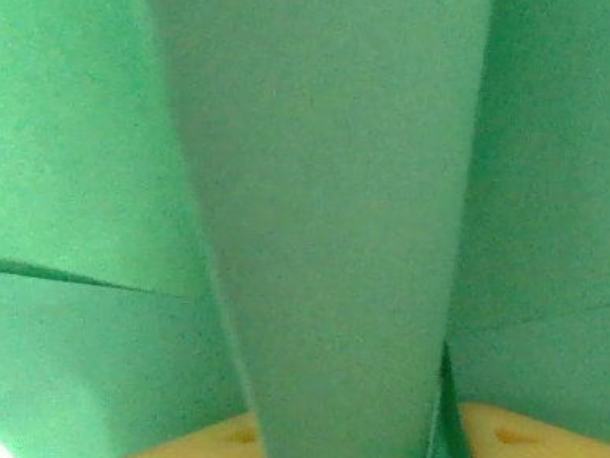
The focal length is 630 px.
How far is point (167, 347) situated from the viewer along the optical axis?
3.55 inches

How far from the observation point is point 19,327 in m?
0.096

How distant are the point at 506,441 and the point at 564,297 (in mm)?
21

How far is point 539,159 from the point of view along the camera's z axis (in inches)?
3.10

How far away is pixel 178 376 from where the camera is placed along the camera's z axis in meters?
0.091

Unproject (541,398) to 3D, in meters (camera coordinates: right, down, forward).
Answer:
(0.032, 0.023, 0.083)

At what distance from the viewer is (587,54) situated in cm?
7.4

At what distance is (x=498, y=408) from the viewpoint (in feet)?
0.283

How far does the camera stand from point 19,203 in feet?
0.302

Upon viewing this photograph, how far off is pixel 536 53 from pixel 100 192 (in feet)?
0.198

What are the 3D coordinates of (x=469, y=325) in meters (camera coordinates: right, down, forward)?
(0.023, 0.013, 0.086)

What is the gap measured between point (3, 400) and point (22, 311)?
0.014 metres

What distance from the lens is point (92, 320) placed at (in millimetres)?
93

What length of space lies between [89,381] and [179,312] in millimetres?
17

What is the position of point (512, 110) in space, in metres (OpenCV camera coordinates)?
(0.027, -0.015, 0.078)

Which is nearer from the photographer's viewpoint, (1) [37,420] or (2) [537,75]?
(2) [537,75]

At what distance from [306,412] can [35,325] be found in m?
0.051

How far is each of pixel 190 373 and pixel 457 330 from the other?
0.124ft

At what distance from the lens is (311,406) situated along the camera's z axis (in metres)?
0.063
